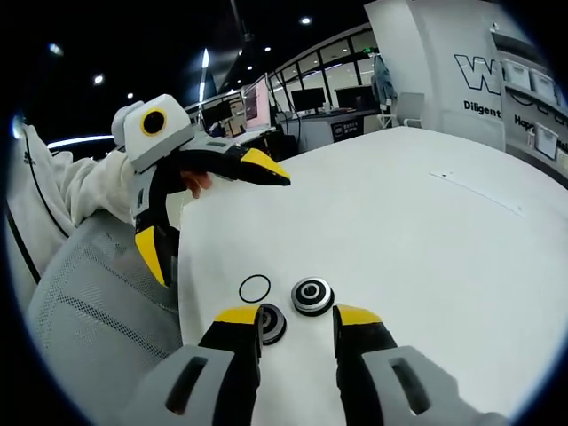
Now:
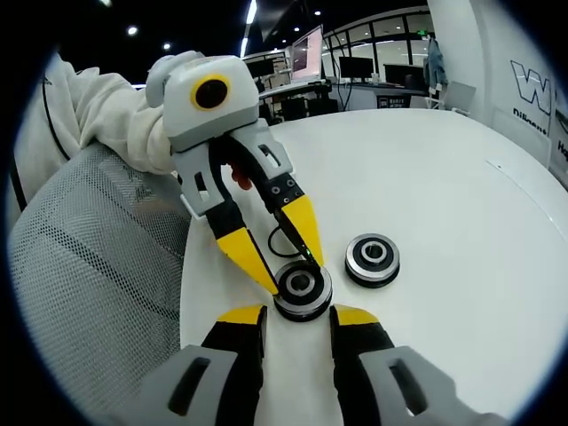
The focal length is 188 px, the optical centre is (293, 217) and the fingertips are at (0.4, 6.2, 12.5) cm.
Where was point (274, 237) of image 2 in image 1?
[243, 287]
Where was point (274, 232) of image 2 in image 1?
[243, 283]
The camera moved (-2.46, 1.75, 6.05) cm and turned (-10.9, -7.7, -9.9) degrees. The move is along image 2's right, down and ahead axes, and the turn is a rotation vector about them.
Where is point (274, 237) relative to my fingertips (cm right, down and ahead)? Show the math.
In image 1: (243, 287)
Lens distortion: too large to triangulate
Estimated depth ≈ 18.2 cm
Right of the camera = (x - centre x) * depth / focal length = (274 - 293) * 18.2 / 188 = -1.8 cm
Down from the camera = (y - centre y) * depth / focal length = (237 - 217) * 18.2 / 188 = 1.9 cm
From the fingertips = (right, down, depth) - fingertips = (-1.8, 1.9, 18.2) - (0.4, 6.2, 12.5) = (-2.2, -4.3, 5.7) cm
Would the fingertips close on that exact spot? no
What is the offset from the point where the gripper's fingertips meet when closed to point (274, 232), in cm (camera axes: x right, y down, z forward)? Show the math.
In image 1: (243, 283)
Lens distortion: too large to triangulate
Estimated depth ≈ 18.7 cm
Right of the camera = (x - centre x) * depth / focal length = (274 - 293) * 18.7 / 188 = -1.9 cm
Down from the camera = (y - centre y) * depth / focal length = (232 - 217) * 18.7 / 188 = 1.5 cm
From the fingertips = (right, down, depth) - fingertips = (-1.9, 1.5, 18.7) - (0.4, 6.2, 12.5) = (-2.3, -4.7, 6.2) cm
Would the fingertips close on that exact spot? no
